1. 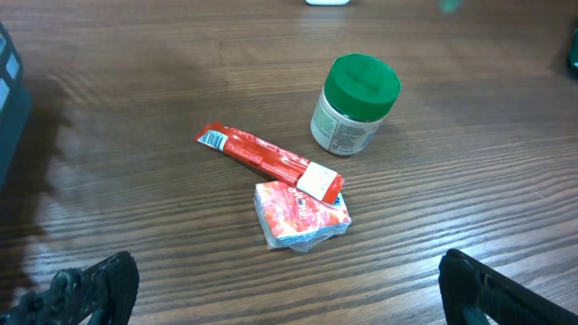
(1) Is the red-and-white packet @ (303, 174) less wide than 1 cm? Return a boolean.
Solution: false
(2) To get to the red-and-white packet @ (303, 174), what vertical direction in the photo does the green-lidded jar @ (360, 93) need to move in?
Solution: down
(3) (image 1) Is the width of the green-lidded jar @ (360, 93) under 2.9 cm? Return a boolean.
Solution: false
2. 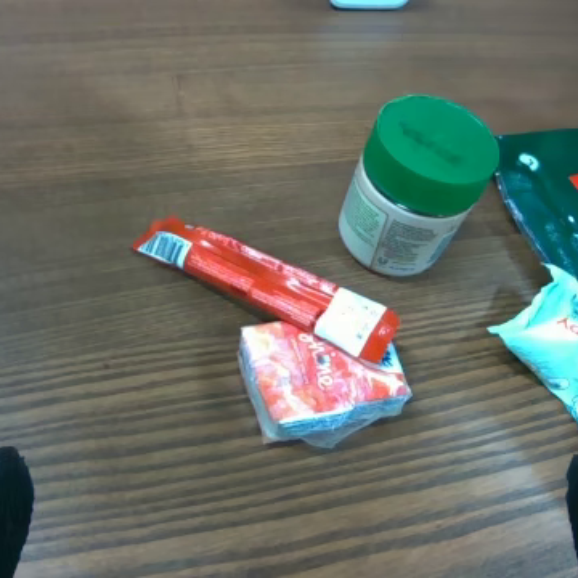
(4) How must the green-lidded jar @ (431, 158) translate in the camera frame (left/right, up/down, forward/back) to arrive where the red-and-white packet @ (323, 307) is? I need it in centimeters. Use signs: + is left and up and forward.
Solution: (5.3, -7.3, -0.2)
